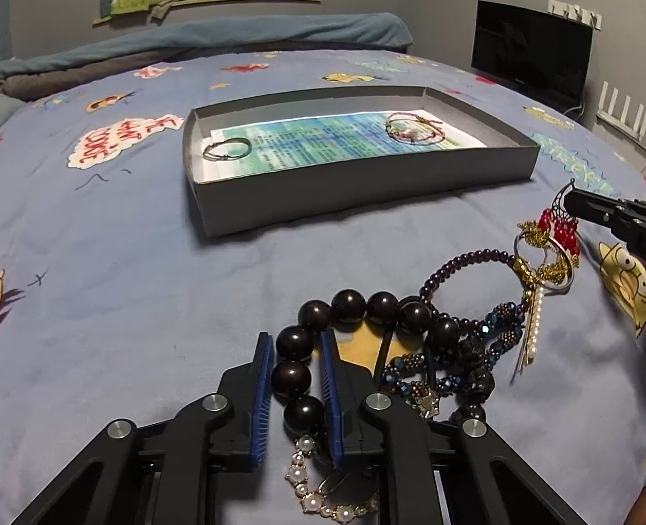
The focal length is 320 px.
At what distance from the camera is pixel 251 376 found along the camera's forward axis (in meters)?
0.091

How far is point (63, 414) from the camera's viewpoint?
3.22 inches

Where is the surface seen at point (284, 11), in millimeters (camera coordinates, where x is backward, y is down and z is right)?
(-1760, -1826, -234)

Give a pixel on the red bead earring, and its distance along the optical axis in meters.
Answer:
(558, 230), 0.178 meters

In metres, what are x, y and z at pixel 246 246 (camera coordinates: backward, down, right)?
(-0.173, -0.009, -0.042)

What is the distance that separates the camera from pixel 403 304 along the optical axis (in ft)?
0.453

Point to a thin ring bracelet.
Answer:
(225, 148)

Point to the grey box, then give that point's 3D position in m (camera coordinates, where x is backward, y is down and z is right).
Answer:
(349, 193), at (-0.189, -0.042, 0.016)

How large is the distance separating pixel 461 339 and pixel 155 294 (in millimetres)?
149

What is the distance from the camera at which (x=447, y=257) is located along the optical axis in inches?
6.62

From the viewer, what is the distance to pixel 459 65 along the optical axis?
5.382ft

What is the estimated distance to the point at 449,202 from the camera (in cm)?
20.9

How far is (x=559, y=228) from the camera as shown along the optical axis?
0.178m

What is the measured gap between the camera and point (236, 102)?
294 mm

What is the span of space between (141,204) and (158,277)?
8.6 cm

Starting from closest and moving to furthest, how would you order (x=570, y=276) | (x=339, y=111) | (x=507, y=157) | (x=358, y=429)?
(x=358, y=429) < (x=570, y=276) < (x=507, y=157) < (x=339, y=111)

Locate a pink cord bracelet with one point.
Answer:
(410,128)

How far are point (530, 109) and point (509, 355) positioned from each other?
718 mm

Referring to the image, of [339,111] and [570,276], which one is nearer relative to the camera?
[570,276]

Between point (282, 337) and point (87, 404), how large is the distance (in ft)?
0.280

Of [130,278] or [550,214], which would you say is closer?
[130,278]
